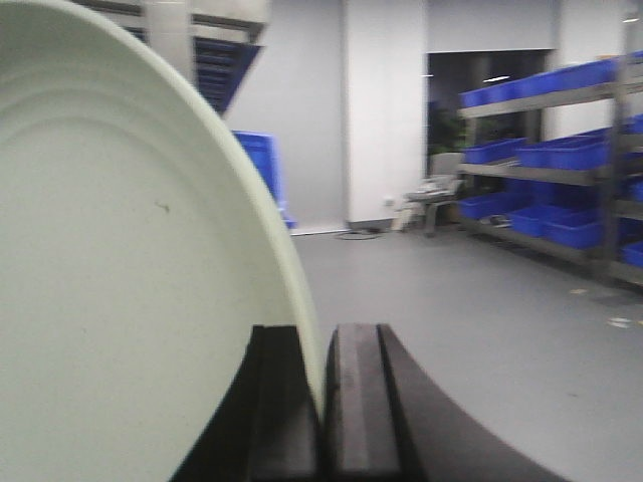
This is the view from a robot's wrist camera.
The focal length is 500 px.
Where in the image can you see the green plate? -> (132, 282)
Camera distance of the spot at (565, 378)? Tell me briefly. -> The spot at (565, 378) sits 205.9 centimetres from the camera.
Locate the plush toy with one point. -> There isn't a plush toy in this view.
